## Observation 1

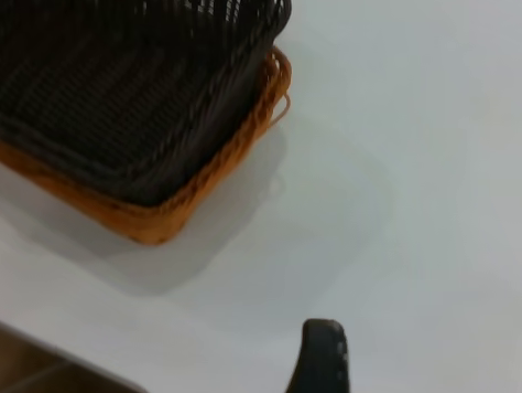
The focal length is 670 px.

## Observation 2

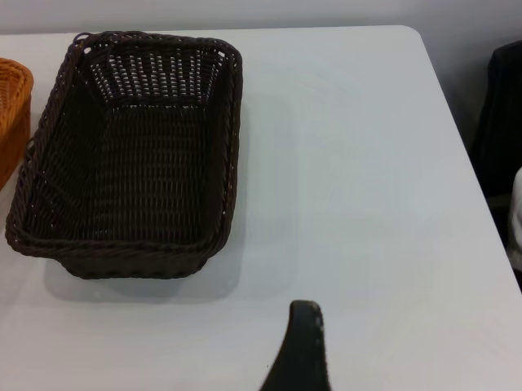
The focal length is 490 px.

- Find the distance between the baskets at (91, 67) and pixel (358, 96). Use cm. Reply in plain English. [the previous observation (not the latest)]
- The actual distance between the baskets at (91, 67) and pixel (358, 96) is close to 24.6 centimetres.
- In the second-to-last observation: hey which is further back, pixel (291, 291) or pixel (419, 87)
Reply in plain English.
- Seen from the camera, of pixel (291, 291) and pixel (419, 87) the further one is pixel (419, 87).
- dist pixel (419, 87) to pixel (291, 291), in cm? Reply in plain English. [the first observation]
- Measured point to point, pixel (419, 87) and pixel (291, 291) are 24.7 centimetres apart.
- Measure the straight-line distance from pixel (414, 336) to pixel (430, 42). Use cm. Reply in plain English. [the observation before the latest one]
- The 3D distance between pixel (414, 336) and pixel (430, 42) comes to 31.2 centimetres.
